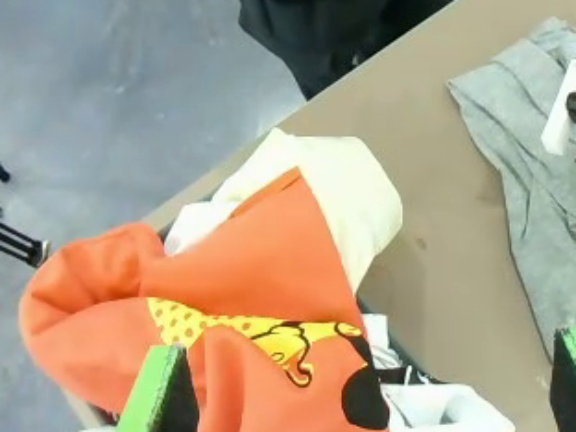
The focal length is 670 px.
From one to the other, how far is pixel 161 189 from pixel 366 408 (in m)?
1.279

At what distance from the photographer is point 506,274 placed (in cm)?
60.5

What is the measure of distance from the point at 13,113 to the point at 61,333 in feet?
4.900

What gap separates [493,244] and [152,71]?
1319 mm

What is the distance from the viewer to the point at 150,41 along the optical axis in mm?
1762

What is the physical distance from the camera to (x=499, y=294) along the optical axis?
0.600 meters

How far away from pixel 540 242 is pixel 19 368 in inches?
54.49

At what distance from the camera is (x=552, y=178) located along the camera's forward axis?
0.599 m

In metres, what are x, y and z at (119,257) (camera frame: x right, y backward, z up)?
(-0.135, -0.523, -0.035)

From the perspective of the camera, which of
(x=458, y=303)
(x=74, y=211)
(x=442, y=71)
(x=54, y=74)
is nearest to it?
(x=458, y=303)

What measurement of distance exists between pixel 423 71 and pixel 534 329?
28.7 centimetres

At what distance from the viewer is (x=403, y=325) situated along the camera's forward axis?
1.994 feet

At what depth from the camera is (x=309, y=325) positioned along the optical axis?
451 millimetres

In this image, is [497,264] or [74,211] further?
[74,211]

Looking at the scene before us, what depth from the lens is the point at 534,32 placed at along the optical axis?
24.91 inches

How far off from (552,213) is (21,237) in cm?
125.5

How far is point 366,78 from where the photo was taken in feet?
2.232

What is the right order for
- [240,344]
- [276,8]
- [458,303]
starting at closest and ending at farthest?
1. [240,344]
2. [458,303]
3. [276,8]

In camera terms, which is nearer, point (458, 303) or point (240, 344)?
point (240, 344)

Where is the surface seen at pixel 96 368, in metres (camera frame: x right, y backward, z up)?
(-0.136, -0.455, -0.109)

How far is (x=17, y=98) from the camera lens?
1.787 m

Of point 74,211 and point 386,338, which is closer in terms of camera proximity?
point 386,338

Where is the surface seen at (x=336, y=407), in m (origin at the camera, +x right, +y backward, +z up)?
(0.029, -0.418, -0.123)
